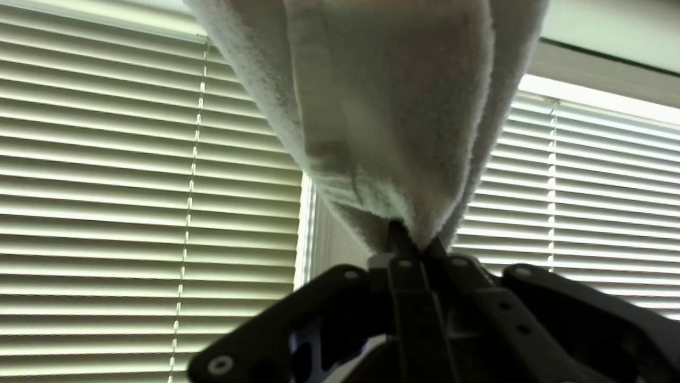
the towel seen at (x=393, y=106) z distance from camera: 5 inches
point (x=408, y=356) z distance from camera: 3 inches
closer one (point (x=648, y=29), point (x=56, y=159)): point (x=56, y=159)
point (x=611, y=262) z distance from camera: 24 inches
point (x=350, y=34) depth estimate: 5 inches
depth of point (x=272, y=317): 4 inches
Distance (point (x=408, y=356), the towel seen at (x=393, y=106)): 3 inches
